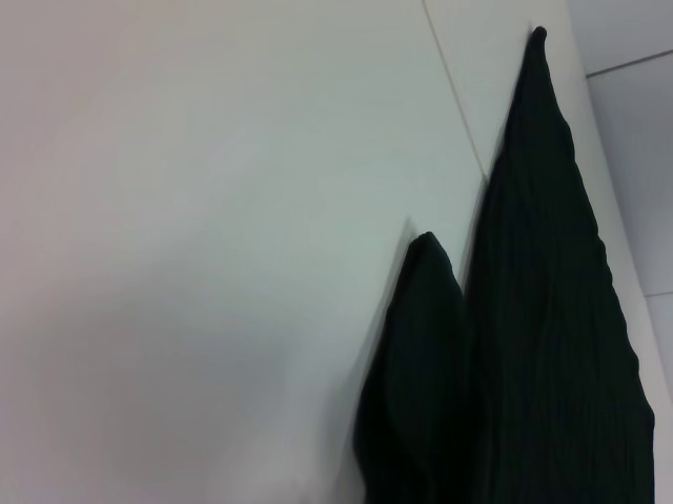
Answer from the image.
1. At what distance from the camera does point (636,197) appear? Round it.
The estimated depth of point (636,197) from the camera is 93 cm.
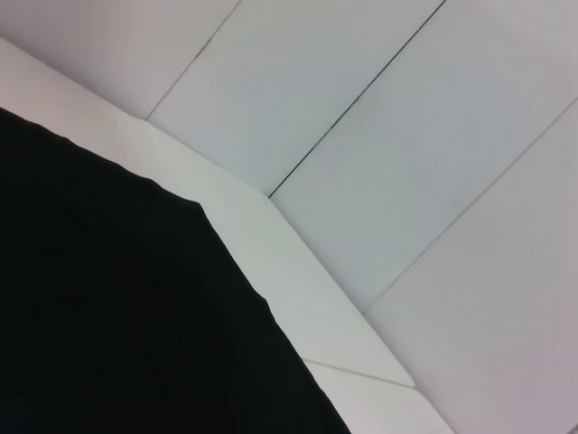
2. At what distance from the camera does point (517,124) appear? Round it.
The estimated depth of point (517,124) from the camera is 104 cm.
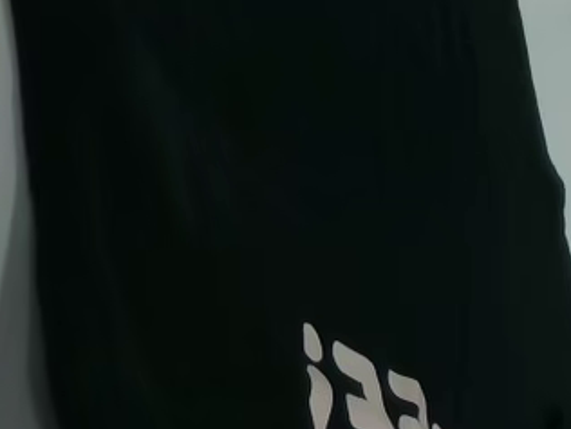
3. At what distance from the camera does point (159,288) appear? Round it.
The estimated depth of point (159,288) from the camera is 29 cm.
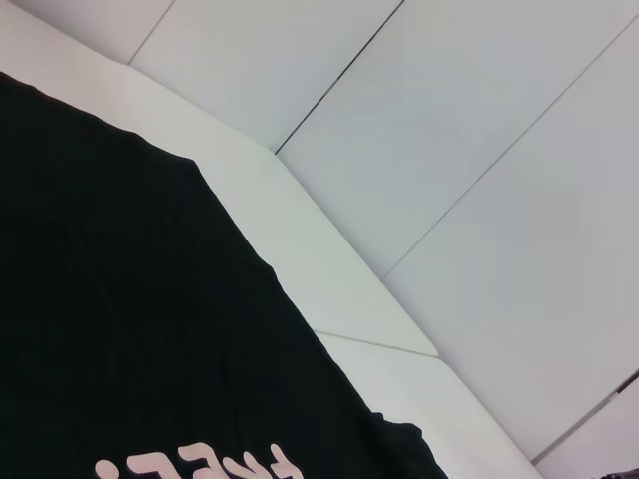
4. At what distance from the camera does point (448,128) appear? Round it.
The estimated depth of point (448,128) from the camera is 109 cm.
